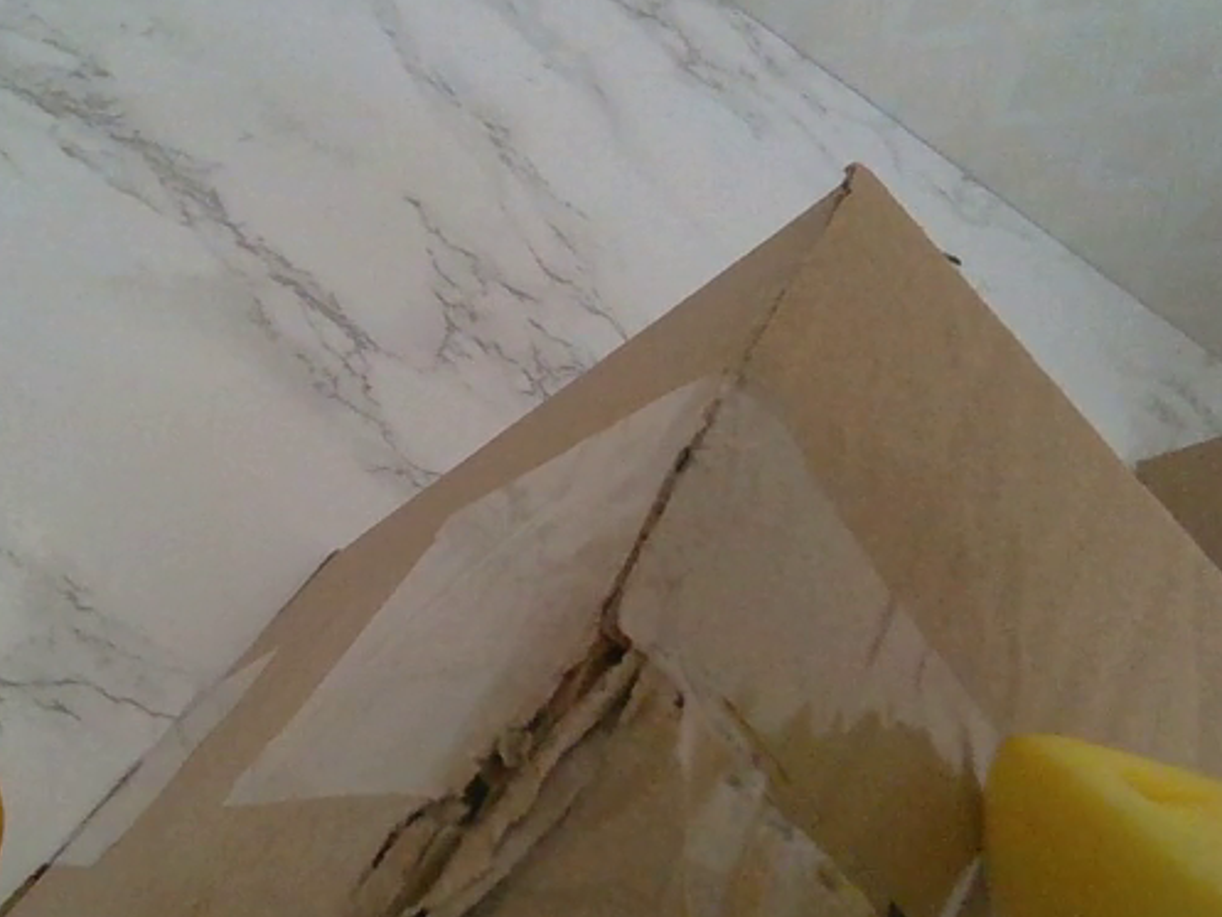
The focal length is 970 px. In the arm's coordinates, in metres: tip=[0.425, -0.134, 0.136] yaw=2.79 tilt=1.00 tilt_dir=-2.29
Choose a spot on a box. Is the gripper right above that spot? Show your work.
Box: pixel (591, 775)
Going straight down, the gripper lands at: (480, 787)
Offset right in the image ≈ -0.008 m (as if seen from straight overhead; perspective puts the point's pixel right of the landing spot)
Offset up in the image ≈ -0.002 m
Image right, in the arm's axes = (cos(yaw), sin(yaw)) = (cos(2.79), sin(2.79)) = (-0.939, 0.344)
Image up, in the arm's axes = (-sin(yaw), cos(yaw)) = (-0.344, -0.939)
Move = offset right × image right + offset up × image up = -0.008 × (-0.939, 0.344) + (-0.002) × (-0.344, -0.939) = (0.008, -0.001) m
Goal = tip + move = (0.425, -0.134) + (0.008, -0.001) = (0.433, -0.135) m
Length of the move = √(0.008² + (-0.001)²) = 0.008 m
Lined up (within 0.02 m)? 0.008 < 0.02, so yes
